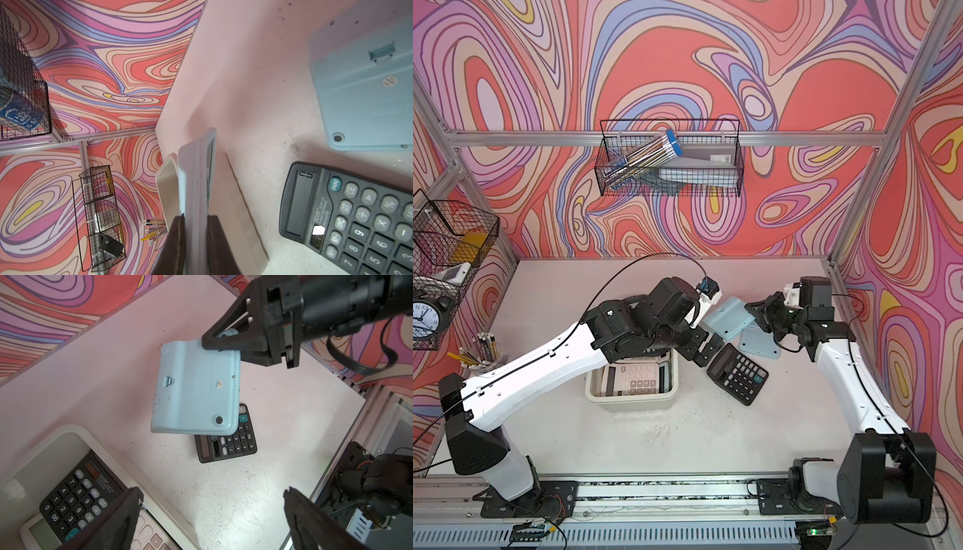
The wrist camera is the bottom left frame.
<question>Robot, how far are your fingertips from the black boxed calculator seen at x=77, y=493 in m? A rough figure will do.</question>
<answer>It measures 0.29 meters.</answer>
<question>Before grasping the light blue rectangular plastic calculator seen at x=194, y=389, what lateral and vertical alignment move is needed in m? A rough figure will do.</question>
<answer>Correction is 0.02 meters to the left and 0.03 meters up.</answer>
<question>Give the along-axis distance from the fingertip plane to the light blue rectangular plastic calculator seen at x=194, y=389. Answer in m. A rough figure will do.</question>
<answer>0.11 meters or so.</answer>
